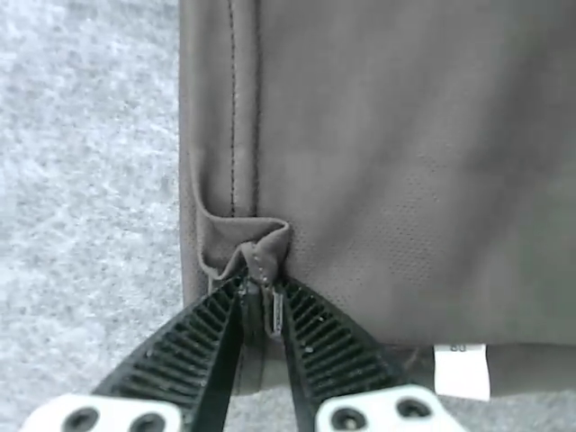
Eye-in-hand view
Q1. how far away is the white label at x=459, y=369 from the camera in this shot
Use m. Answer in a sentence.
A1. Looking through the camera, the white label at x=459, y=369 is about 0.13 meters away.

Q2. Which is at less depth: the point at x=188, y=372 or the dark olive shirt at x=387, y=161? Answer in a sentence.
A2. Between the point at x=188, y=372 and the dark olive shirt at x=387, y=161, the one closer to the camera is the point at x=188, y=372.

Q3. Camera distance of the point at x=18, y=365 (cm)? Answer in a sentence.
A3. The distance from the camera to the point at x=18, y=365 is 14 centimeters.

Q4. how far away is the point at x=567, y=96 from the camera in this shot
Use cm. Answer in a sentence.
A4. The point at x=567, y=96 has a depth from the camera of 11 centimeters.

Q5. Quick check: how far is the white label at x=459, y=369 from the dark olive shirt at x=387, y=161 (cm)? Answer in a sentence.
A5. The white label at x=459, y=369 and the dark olive shirt at x=387, y=161 are 7 centimeters apart.

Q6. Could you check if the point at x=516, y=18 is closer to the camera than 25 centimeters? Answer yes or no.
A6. yes

